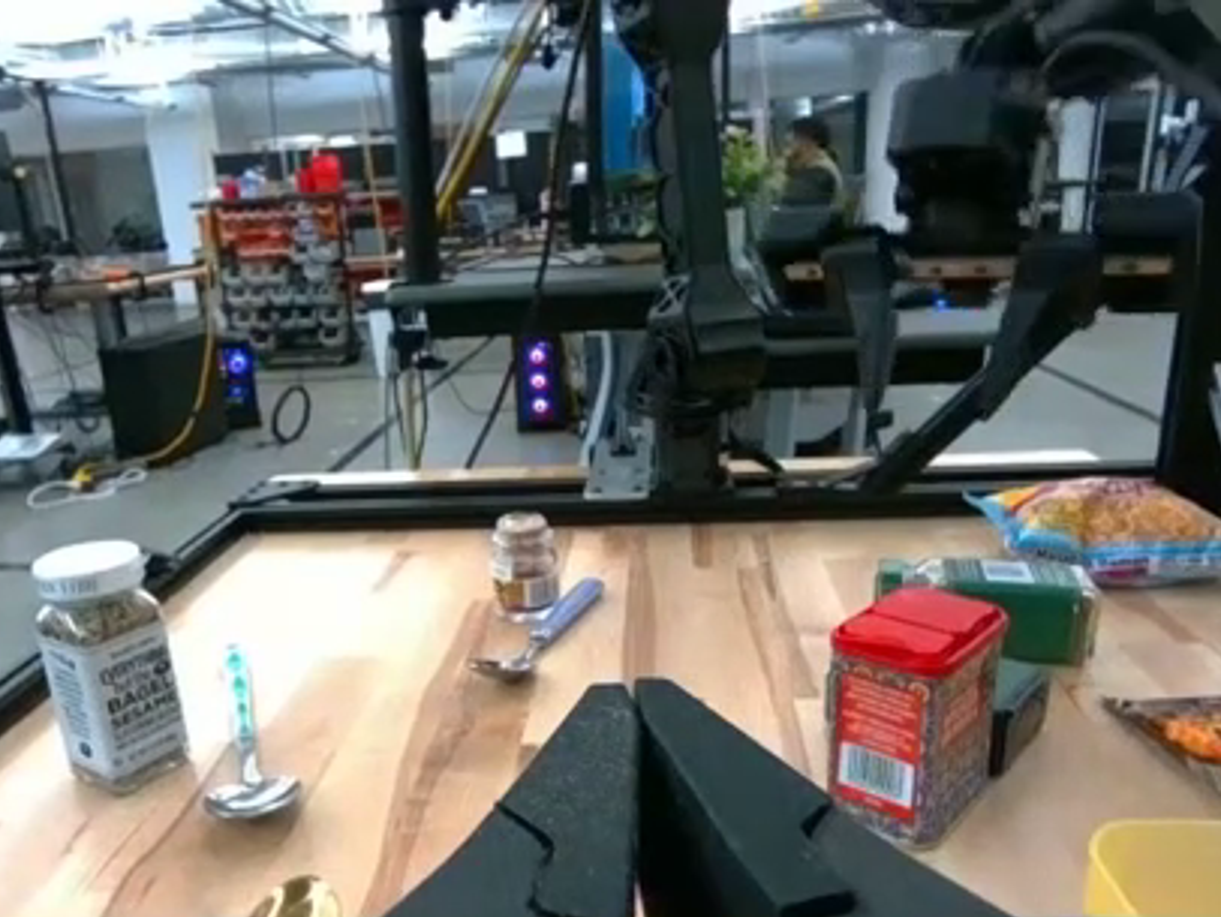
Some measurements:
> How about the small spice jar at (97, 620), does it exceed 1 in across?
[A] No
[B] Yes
B
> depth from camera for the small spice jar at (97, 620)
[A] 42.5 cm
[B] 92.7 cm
A
